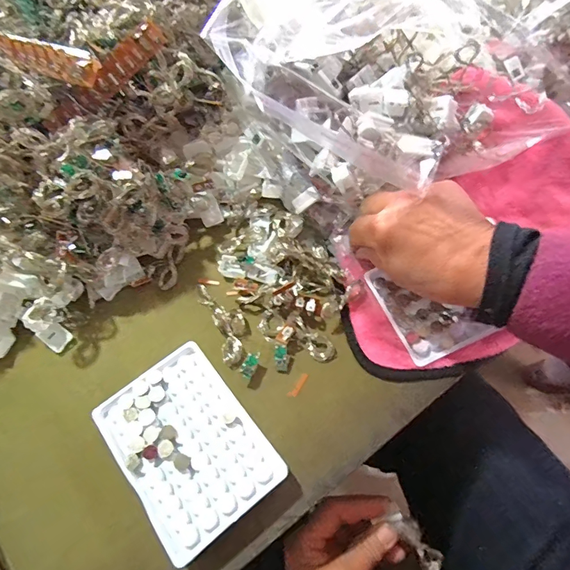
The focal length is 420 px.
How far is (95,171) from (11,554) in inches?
11.32

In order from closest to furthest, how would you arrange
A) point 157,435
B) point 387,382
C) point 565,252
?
point 565,252, point 157,435, point 387,382

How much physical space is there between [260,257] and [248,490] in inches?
7.62

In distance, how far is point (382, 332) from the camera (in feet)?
1.162

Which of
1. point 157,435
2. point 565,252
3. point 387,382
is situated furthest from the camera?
point 387,382

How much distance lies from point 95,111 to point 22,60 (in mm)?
60

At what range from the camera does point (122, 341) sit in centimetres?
37.4

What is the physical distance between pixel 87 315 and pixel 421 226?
11.73 inches

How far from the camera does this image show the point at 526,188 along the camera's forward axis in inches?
15.88

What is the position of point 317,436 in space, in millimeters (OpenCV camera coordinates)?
(26, 119, 326)

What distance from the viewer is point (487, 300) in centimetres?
27.5

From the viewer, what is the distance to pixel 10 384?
1.184ft

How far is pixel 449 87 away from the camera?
14.34 inches

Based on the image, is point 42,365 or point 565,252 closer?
point 565,252

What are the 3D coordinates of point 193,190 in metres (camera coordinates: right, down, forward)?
(-0.088, -0.091, 0.401)

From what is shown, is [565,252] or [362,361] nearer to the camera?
[565,252]

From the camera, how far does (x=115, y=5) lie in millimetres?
356

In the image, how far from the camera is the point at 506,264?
26.7 cm

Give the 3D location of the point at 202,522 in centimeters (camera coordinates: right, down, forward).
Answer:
(-5.8, 16.5, 28.9)

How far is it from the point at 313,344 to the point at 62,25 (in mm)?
368

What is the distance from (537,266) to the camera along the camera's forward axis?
264mm

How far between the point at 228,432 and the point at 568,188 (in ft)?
1.273

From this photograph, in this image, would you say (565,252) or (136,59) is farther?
(136,59)
